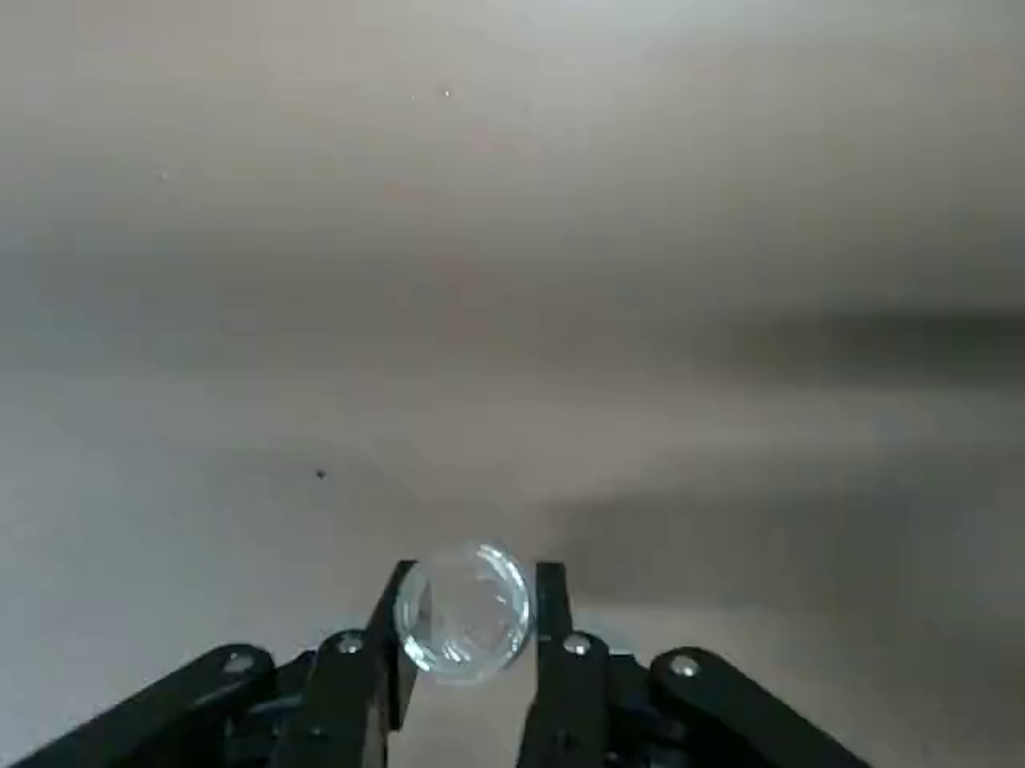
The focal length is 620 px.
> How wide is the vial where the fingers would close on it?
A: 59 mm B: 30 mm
B: 30 mm
